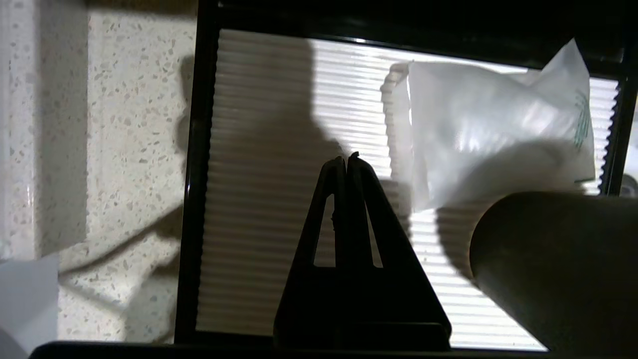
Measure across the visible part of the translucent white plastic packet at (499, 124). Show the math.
True size ≈ 8.4 cm
Edges: (393, 139), (589, 112)
Apparent size = √((589 - 393)² + (139 - 112)²) = 198 px
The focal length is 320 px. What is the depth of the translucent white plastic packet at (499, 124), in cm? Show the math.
Depth = focal length · true size / apparent size = 320 · 8.4 / 198 = 13.6 cm
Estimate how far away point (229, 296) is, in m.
0.154
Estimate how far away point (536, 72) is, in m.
0.152
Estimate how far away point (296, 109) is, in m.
0.148
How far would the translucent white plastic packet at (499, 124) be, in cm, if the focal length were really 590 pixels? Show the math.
Depth = focal length · true size / apparent size = 590 · 8.4 / 198 = 25.0 cm
